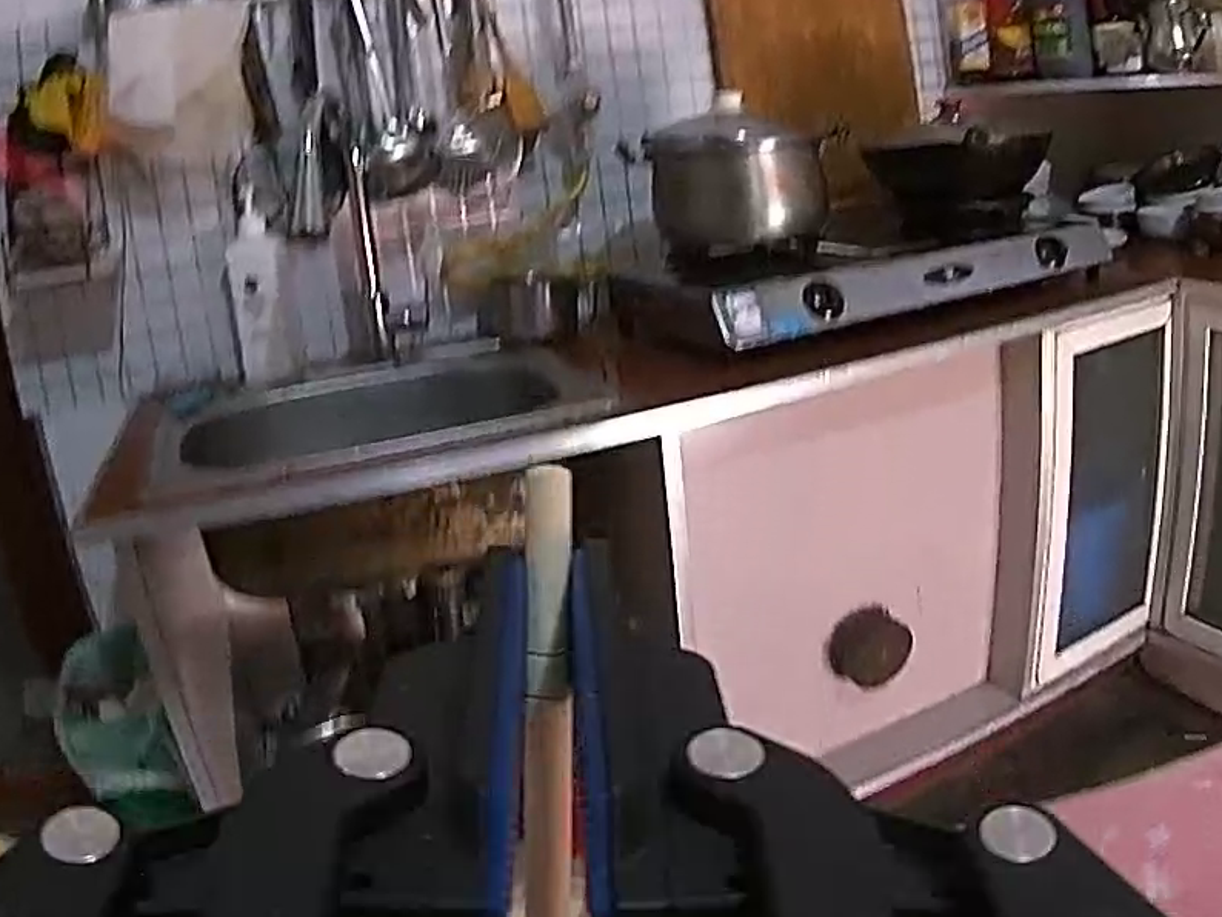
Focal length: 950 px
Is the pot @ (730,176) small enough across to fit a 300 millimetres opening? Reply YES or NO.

YES

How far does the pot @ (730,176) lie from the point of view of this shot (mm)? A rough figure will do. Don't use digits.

one thousand one hundred eighty-one millimetres

